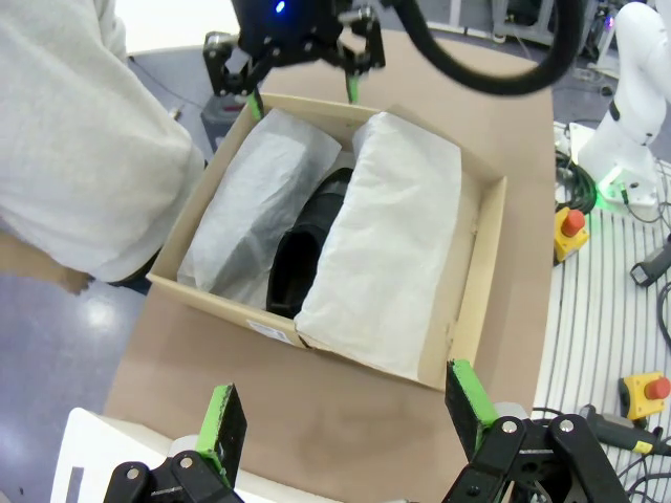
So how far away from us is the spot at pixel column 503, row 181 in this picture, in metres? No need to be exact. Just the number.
0.50
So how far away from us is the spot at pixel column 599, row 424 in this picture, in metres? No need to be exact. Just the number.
0.42
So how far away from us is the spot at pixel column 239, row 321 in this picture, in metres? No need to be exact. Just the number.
0.48
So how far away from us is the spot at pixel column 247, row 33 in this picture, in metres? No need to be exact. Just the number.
0.23
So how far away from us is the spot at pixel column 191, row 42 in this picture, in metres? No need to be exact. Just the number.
0.66
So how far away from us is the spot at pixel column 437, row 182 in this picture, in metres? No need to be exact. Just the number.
0.47
